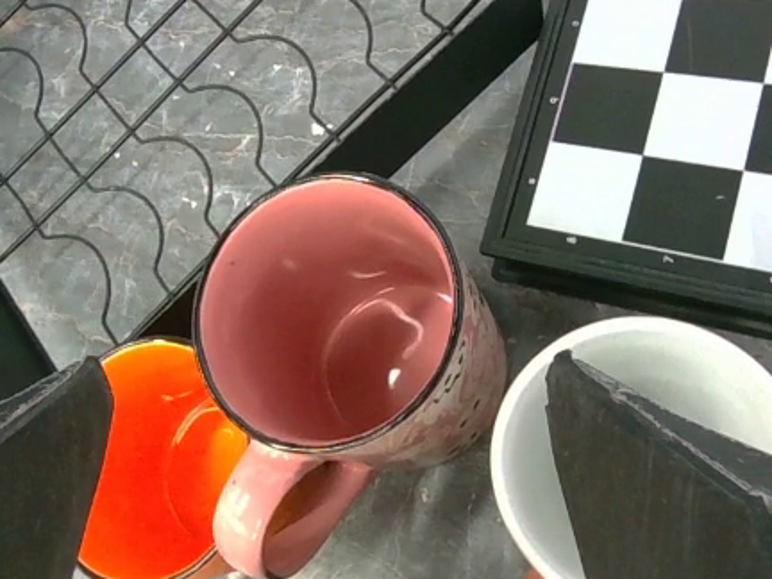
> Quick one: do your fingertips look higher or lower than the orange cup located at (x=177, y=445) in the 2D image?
Higher.
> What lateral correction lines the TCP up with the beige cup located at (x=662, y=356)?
Right: 9.4 cm.
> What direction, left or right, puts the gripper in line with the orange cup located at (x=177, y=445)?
Left.
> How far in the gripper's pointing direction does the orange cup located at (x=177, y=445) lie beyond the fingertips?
7.1 cm.
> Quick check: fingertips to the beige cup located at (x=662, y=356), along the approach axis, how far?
4.1 cm.
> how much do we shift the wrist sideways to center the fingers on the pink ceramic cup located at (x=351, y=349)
Right: 0.9 cm.
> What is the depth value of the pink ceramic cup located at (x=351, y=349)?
32.7 cm.
